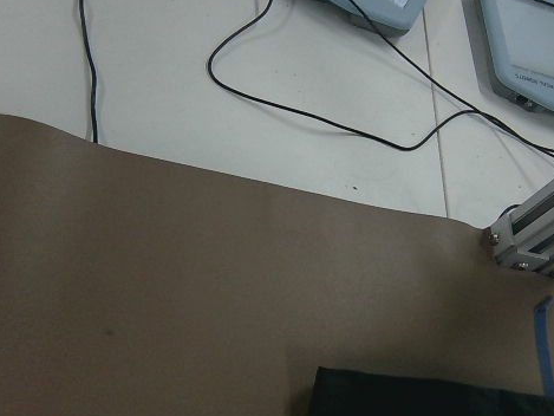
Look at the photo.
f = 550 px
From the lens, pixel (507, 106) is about 65.4 cm away.
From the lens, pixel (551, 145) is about 64.0 cm away.
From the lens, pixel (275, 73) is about 57.2 cm away.
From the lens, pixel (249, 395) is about 29.5 cm away.
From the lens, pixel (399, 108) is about 60.0 cm away.
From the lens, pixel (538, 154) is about 62.5 cm away.
